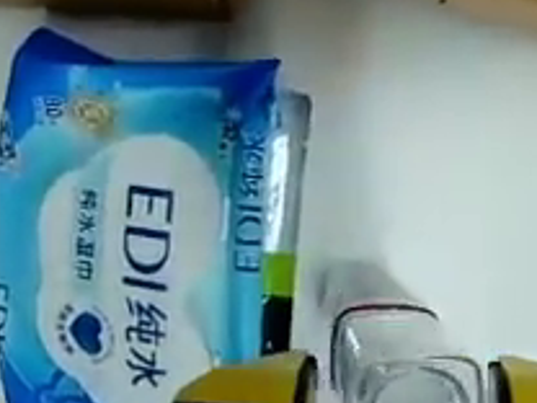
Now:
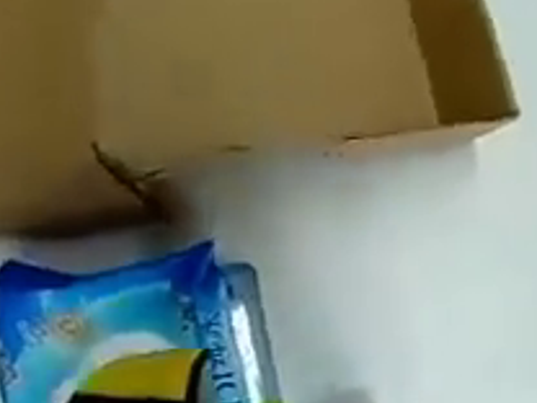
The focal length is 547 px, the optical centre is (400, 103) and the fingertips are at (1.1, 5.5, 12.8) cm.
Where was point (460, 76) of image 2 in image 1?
out of view
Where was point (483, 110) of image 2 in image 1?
out of view
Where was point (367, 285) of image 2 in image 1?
[428, 154]
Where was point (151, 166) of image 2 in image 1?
out of view
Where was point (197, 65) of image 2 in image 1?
out of view
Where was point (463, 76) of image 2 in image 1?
out of view
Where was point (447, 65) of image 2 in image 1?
out of view
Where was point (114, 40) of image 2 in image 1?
out of view
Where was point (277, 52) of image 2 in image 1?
out of view
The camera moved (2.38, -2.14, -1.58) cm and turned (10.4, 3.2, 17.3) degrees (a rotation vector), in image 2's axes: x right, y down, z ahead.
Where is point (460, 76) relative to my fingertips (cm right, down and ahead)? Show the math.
Match in image 1: out of view, so can't triangulate
Depth by eye ≈ 24.6 cm
Right of the camera = (x - centre x) · depth / focal length = (460 - 400) · 24.6 / 547 = 2.7 cm
Down from the camera = (y - centre y) · depth / focal length = (76 - 103) · 24.6 / 547 = -1.2 cm
From the fingertips = (right, down, depth) - fingertips = (2.7, -1.2, 24.6) - (1.1, 5.5, 12.8) = (1.6, -6.7, 11.8) cm
Is that point where the fingertips would close? no
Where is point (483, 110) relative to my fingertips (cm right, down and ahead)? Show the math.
Match in image 1: out of view, so can't triangulate
Depth by eye ≈ 23.6 cm
Right of the camera = (x - centre x) · depth / focal length = (483 - 400) · 23.6 / 547 = 3.6 cm
Down from the camera = (y - centre y) · depth / focal length = (110 - 103) · 23.6 / 547 = 0.3 cm
From the fingertips = (right, down, depth) - fingertips = (3.6, 0.3, 23.6) - (1.1, 5.5, 12.8) = (2.5, -5.2, 10.8) cm
Is that point where the fingertips would close? no
